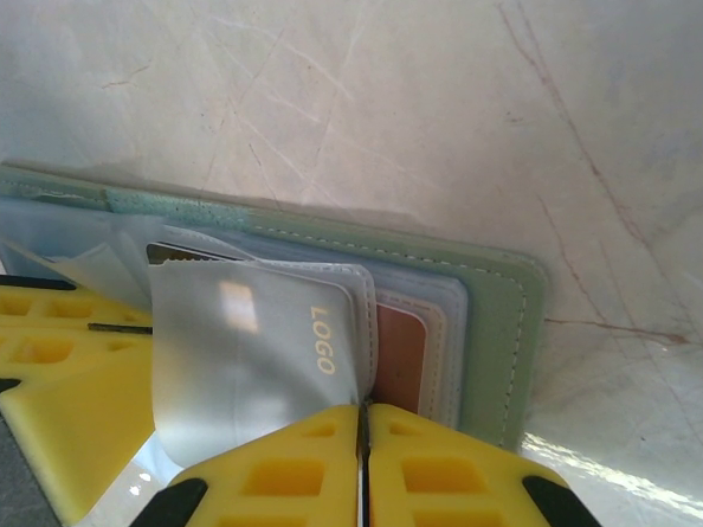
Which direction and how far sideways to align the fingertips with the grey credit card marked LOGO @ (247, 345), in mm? Maybe 24 mm to the left.
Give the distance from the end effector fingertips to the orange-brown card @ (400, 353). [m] My estimate: 0.018 m.
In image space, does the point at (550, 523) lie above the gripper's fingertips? No.
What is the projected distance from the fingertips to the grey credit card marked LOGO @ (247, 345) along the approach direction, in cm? About 1.1 cm, forward only.
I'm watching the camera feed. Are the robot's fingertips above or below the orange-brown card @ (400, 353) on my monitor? In the photo, the robot's fingertips are below the orange-brown card @ (400, 353).
